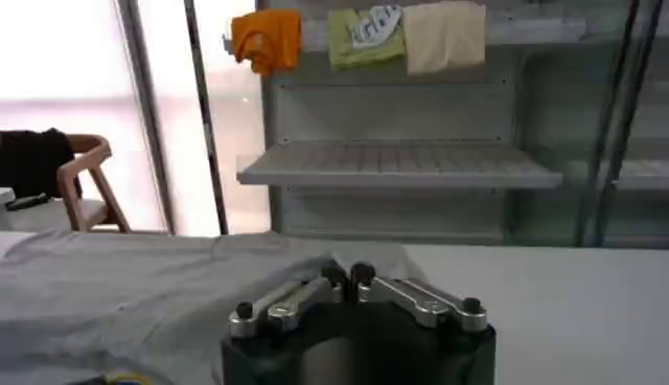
Of the pair the point at [547, 345] and the grey cloth at [125, 294], the one farther out is the grey cloth at [125, 294].
The point at [538, 62] is at a depth of 111.6 centimetres.
The range from the camera to the point at [274, 130] is 134.4 centimetres.
The point at [282, 17] sits 87.2 centimetres from the camera.
From the point at [483, 135] to the grey cloth at [125, 294] it is 118.6 centimetres.
